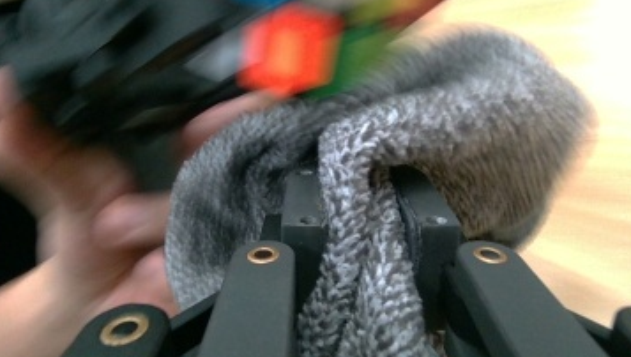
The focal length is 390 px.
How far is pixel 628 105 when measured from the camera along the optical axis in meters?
0.238

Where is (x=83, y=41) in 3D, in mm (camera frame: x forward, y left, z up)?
(98, 59, 35)

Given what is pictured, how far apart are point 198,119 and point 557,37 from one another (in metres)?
0.338

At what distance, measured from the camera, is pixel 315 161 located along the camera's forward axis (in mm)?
97

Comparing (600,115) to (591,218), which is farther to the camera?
(600,115)

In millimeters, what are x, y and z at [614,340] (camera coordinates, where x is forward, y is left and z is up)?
(58, -46, -25)

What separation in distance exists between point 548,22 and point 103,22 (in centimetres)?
40.9

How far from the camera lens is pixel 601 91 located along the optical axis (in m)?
0.260

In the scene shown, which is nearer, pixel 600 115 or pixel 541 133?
pixel 541 133

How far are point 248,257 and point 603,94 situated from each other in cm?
28.8

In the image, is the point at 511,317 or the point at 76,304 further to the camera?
the point at 76,304

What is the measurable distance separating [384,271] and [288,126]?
0.040 metres

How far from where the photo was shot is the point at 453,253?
2.96 inches

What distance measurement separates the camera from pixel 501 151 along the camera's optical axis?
9.3 centimetres

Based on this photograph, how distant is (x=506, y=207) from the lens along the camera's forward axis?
0.367 ft

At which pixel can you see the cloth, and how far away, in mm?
(444, 128), 86 mm

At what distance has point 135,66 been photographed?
9.4cm

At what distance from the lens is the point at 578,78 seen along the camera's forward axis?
0.281 m
